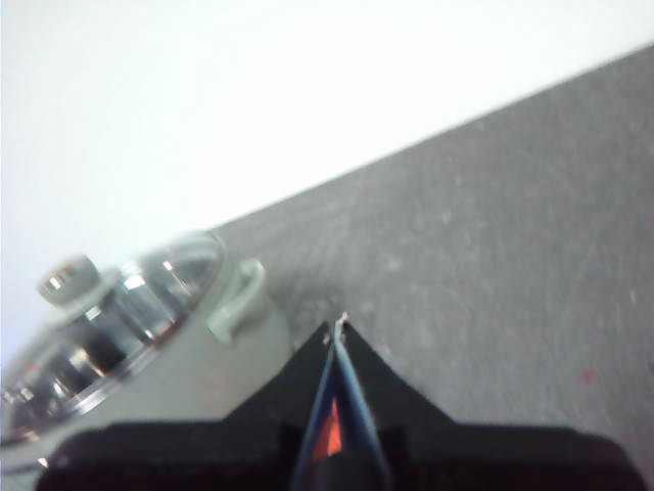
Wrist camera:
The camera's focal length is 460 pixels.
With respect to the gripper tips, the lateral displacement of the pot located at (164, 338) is 11.9 cm to the left.
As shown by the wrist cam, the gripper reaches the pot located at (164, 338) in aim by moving down.
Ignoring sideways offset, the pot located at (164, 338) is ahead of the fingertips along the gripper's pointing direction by 16.3 cm.
